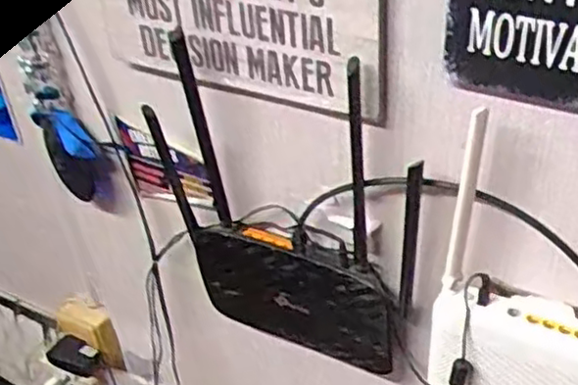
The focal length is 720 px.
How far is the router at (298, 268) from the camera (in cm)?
68.1
